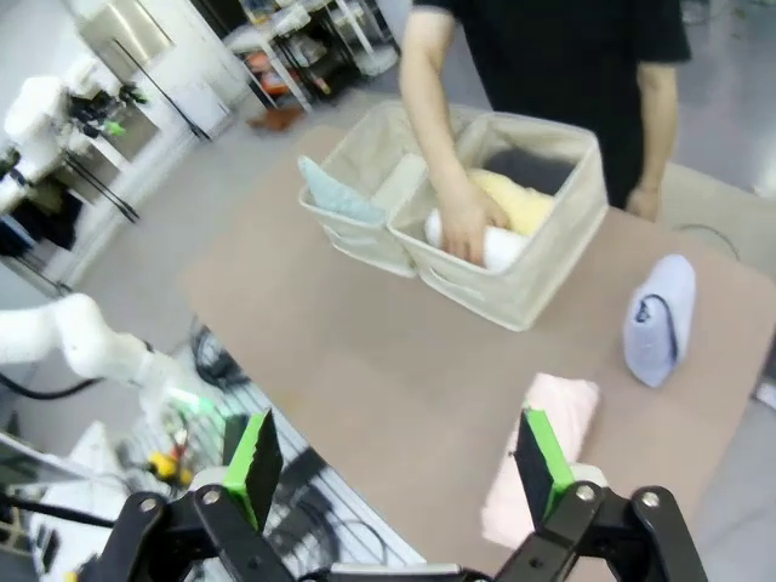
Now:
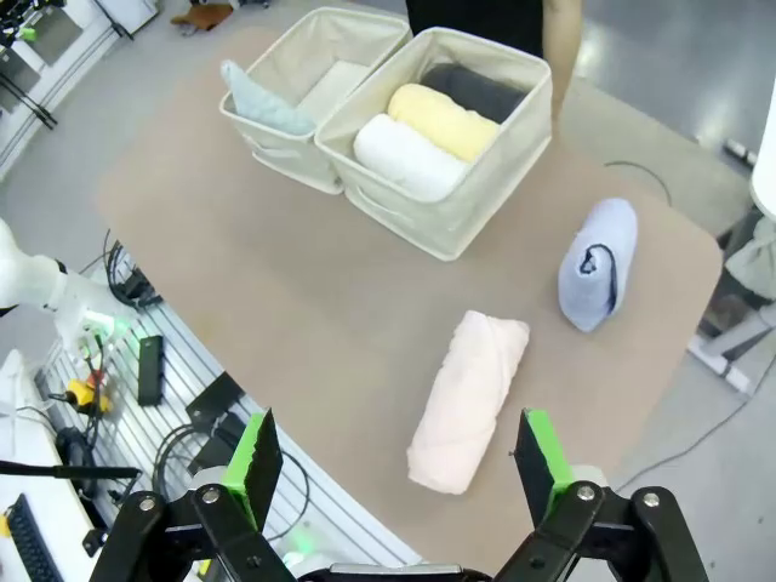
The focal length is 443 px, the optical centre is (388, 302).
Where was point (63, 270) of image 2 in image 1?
[150, 350]
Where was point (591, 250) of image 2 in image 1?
[644, 300]
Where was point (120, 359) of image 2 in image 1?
[204, 435]
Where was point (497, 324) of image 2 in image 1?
[565, 383]
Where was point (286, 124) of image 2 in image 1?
[361, 213]
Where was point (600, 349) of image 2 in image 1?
[668, 403]
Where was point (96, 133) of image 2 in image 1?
[179, 229]
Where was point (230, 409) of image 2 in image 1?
[312, 481]
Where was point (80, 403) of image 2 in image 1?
[162, 473]
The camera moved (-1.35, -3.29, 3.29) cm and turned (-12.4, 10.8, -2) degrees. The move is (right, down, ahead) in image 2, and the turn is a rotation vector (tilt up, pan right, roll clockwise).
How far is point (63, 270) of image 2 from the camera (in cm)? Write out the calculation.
In image 1: (150, 350)
Lens distortion: too large to triangulate
Estimated depth: about 77.0 cm
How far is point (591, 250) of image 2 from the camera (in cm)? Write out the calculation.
In image 1: (644, 300)
Lens distortion: too large to triangulate
Estimated depth: about 37.6 cm
